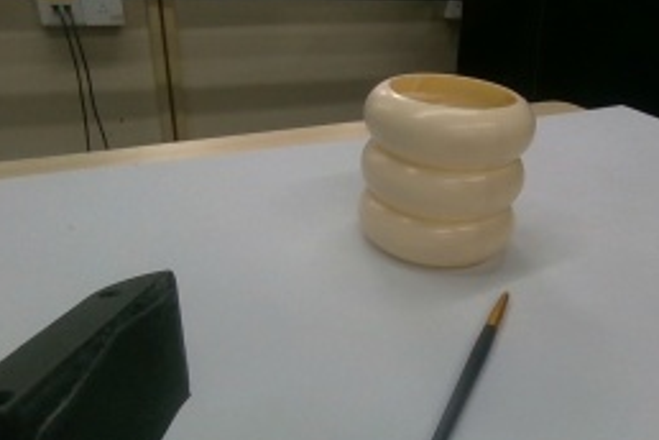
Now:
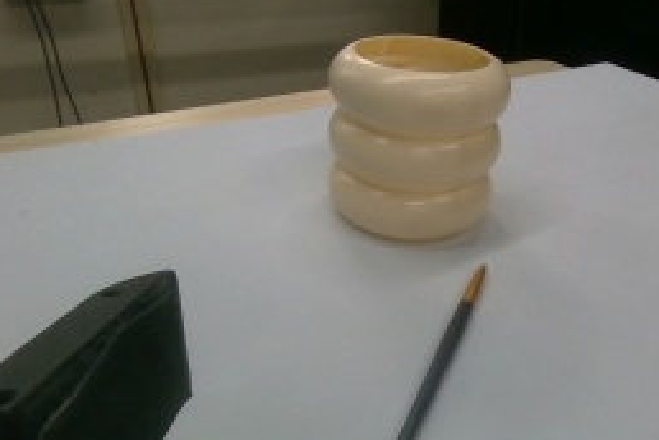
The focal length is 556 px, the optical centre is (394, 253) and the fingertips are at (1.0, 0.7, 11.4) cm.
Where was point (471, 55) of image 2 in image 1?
[497, 93]
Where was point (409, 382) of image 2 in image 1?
[436, 398]
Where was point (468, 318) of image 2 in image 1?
[492, 340]
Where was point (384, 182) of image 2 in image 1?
[412, 210]
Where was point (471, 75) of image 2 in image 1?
[498, 112]
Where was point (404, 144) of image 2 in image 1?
[433, 174]
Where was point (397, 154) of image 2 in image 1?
[425, 184]
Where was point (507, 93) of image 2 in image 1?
[531, 130]
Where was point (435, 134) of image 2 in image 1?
[463, 166]
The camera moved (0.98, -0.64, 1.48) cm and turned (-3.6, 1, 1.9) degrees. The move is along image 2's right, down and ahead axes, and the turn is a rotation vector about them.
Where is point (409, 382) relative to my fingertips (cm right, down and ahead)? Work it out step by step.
In image 1: (436, 398)
Lens distortion: small
With the camera's turn undone = (436, 398) rotated by (3.6, -1, -1.9) degrees = (430, 360)
Parallax in y = 360 − 382 = -22 px
Pixels from centre = 360 − 253 = 107 px
Depth = (focal length × move down − pixels from centre × move ahead) / parallax = (556 × (-0.64) − 107 × 1.48) / (-22) = (-355.84 − 158.36) / (-22) = -514.2 / (-22) = 23.4 cm
Right of the camera = (x − centre x) × depth / focal length = (409 − 394) × 23.4 / 556 = 0.6 cm
Down from the camera = (y − centre y) × depth / focal length = (382 − 253) × 23.4 / 556 = 5.4 cm
Offset = (right, down, depth) − fingertips = (0.6, 5.4, 23.4) − (1.0, 0.7, 11.4) = (-0.4, 4.7, 12.0) cm
Between the fingers? no
